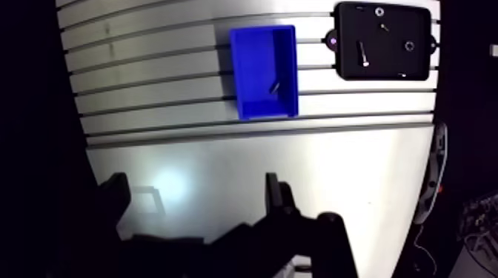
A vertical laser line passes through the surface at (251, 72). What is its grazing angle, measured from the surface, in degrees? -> 88 degrees
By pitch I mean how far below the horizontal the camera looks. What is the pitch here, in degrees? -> 68 degrees
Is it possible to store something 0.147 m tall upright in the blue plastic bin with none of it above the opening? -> no
